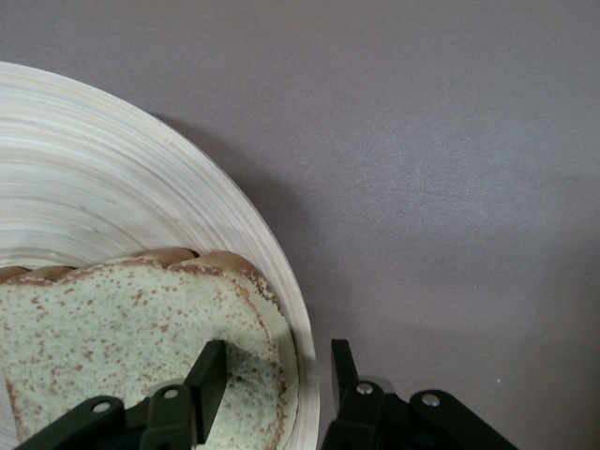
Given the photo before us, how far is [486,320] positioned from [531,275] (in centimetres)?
3.7

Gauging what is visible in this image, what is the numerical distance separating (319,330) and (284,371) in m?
0.057

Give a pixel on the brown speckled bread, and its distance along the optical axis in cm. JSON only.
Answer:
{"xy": [112, 337], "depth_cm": 16.4}

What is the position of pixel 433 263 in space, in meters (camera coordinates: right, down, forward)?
(0.075, 0.021, 0.206)

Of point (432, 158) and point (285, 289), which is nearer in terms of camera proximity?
point (285, 289)

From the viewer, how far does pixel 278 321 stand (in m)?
0.156

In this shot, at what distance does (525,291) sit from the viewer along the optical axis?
0.210 meters

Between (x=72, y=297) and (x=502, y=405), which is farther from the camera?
(x=502, y=405)

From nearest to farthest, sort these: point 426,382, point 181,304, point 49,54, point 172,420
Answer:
point 172,420 < point 181,304 < point 49,54 < point 426,382

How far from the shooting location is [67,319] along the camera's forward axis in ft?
0.546

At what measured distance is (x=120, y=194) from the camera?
0.166m

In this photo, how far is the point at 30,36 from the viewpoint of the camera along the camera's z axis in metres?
0.183

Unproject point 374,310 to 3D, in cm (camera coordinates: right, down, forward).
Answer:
(4.1, 4.8, 20.7)

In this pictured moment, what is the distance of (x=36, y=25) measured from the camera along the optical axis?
18.3 cm

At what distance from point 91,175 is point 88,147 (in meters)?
0.013

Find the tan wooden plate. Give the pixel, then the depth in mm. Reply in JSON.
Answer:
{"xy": [112, 187], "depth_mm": 165}

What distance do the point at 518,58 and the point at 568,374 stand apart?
0.187m

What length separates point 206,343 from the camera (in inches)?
6.10

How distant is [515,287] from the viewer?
0.687 feet
